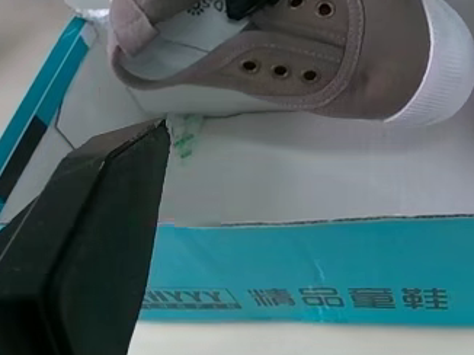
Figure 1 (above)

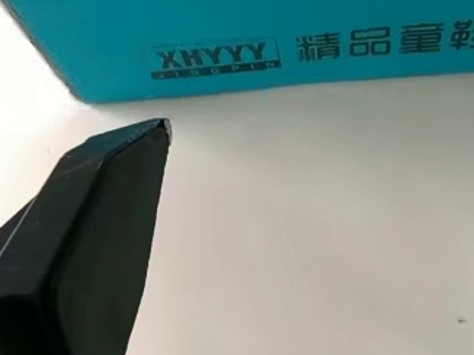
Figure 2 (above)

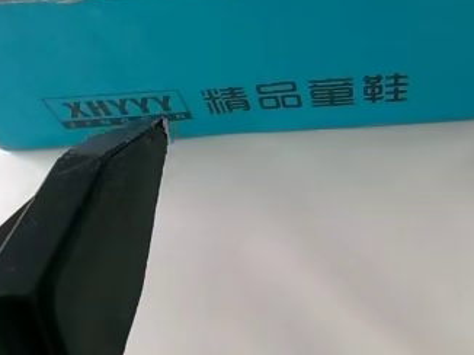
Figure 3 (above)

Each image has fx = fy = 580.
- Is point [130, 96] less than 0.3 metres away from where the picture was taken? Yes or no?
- Yes.
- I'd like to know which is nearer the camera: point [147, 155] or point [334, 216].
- The closer one is point [147, 155].
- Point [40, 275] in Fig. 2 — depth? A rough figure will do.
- About 0.06 metres.
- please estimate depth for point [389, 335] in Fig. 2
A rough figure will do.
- It's roughly 0.19 metres from the lens.
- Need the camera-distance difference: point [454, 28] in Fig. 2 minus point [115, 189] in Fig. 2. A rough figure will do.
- It's 0.11 metres farther away.
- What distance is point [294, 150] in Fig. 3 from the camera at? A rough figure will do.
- The depth is 0.23 metres.
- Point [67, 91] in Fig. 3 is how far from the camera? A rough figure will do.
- 0.21 metres from the camera.
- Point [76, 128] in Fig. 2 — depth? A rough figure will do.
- About 0.25 metres from the camera.
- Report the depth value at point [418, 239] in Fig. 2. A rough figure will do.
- I'd say 0.20 metres.
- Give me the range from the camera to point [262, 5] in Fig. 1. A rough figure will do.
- Close to 0.22 metres.
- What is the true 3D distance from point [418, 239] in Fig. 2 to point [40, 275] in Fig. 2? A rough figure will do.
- About 0.16 metres apart.
